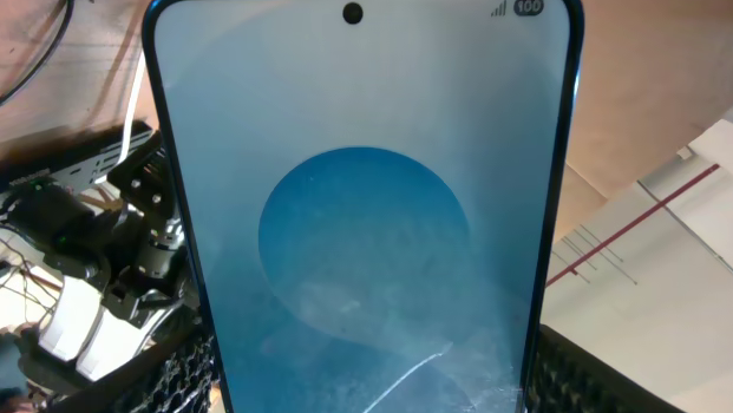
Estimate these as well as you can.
Operator: So how far away from us is the phone located at (362,230) in this picture (cm)? Answer in a sentence.
Robot: In camera coordinates, the phone located at (362,230) has a depth of 8.1 centimetres.
Operator: From this vantage point, how far off is the surface at (253,51) (cm)? Answer in a sentence.
Robot: The camera sees the surface at (253,51) at a depth of 7.0 centimetres.
